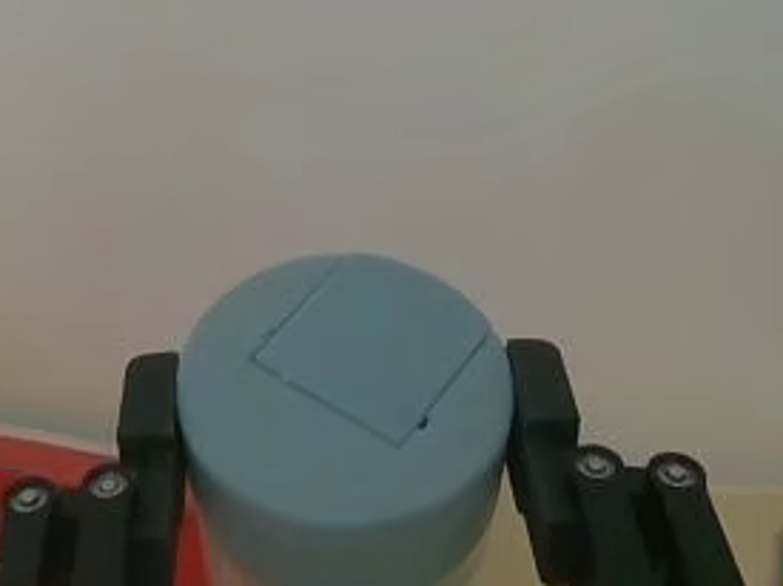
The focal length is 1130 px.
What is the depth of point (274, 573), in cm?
15.2
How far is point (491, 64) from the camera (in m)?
0.362
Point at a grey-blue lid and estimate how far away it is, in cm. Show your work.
Pixel: (337, 425)
Edges: (190, 451), (508, 424)
Size in the image = sqrt((508 - 190)^2 + (451 - 424)^2) = 319 px
Real size ≈ 4.3 cm
Depth = focal length * real size / size in the image = 1130 * 4.3 / 319 = 15.2 cm
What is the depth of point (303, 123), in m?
0.396
